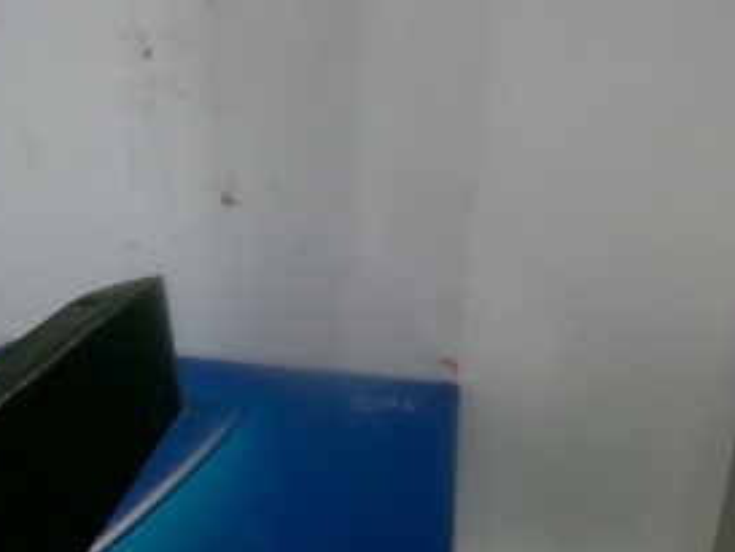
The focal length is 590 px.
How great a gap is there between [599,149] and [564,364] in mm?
105

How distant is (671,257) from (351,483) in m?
0.18

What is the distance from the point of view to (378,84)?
0.26 metres

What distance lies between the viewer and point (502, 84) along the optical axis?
25.6cm

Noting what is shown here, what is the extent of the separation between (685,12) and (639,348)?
0.498ft

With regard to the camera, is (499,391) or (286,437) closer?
(286,437)

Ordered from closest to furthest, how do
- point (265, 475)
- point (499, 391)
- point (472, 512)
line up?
point (265, 475)
point (499, 391)
point (472, 512)

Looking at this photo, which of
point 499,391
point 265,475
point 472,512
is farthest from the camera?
point 472,512

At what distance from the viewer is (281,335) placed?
305 mm

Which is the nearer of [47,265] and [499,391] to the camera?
[499,391]

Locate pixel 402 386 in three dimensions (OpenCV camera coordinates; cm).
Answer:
(1.8, 5.5, 29.2)

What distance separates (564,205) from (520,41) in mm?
75

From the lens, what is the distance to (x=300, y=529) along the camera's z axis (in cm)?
19.1

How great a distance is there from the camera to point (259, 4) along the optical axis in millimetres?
264

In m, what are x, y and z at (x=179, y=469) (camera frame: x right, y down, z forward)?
(-0.069, 0.072, 0.220)

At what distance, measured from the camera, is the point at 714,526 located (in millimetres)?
295

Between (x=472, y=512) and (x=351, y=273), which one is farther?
(x=472, y=512)

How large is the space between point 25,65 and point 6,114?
0.087ft

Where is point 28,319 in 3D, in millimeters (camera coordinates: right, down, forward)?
(-183, 23, 326)

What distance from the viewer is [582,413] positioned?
11.41 inches

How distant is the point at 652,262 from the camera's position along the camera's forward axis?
265 millimetres

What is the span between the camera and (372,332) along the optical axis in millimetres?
296

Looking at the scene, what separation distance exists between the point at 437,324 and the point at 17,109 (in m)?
0.23
